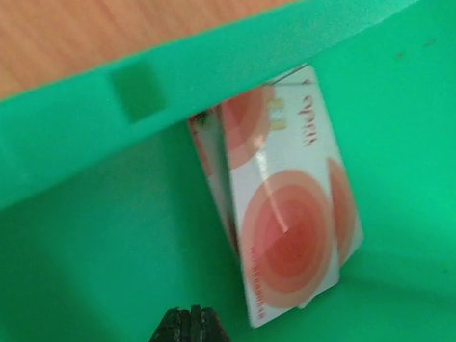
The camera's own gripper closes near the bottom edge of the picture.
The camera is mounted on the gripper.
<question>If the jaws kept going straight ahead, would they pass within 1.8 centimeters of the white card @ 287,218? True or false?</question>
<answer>false</answer>
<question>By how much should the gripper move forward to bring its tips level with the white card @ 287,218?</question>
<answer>5.4 centimeters along the approach axis.</answer>
